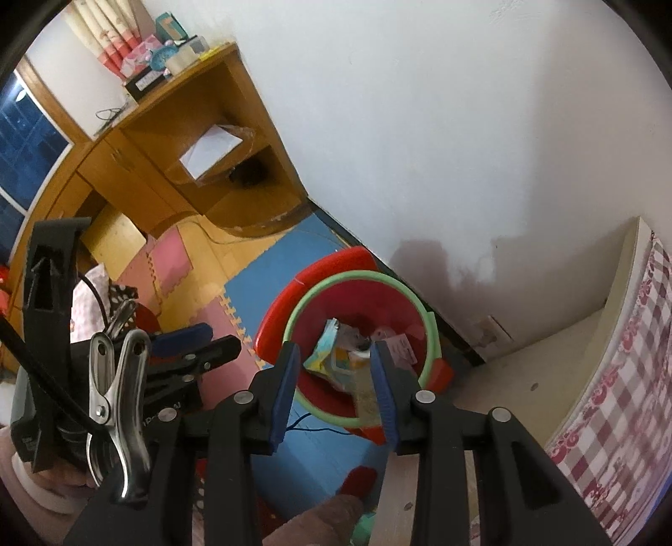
Pixel (314,247) is how far from the camera, in centimeters? 104.4cm
checking depth order, pixel (172,167) or pixel (281,370) nearer the camera? pixel (281,370)
Would pixel (539,356) be more than 10cm from the camera in this shot? True or false? true
What's the z-distance of pixel (150,229) from the camera, in centimeters? 128.2cm
Need to know the nearer one: pixel (260,139) or pixel (254,190). pixel (260,139)
How far would I have to move to get from pixel (281,370) to pixel (260,139) in a straight line, in centimeters? 81.6cm
